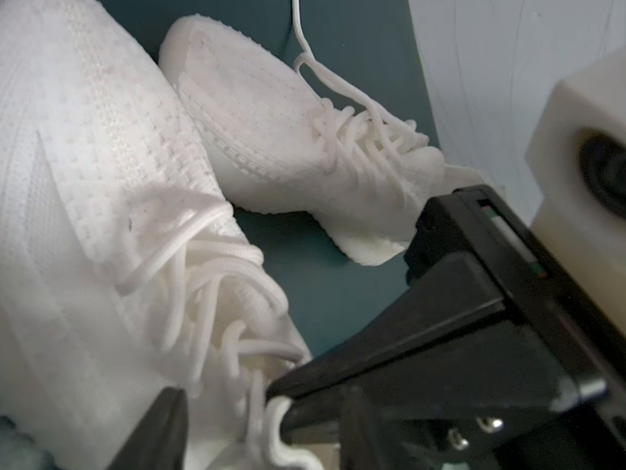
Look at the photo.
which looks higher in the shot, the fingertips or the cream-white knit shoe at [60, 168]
the cream-white knit shoe at [60, 168]
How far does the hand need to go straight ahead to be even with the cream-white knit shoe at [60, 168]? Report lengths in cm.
about 4.0 cm
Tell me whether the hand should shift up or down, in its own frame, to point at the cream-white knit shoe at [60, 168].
up
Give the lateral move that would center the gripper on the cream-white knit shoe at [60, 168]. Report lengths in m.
0.060 m left
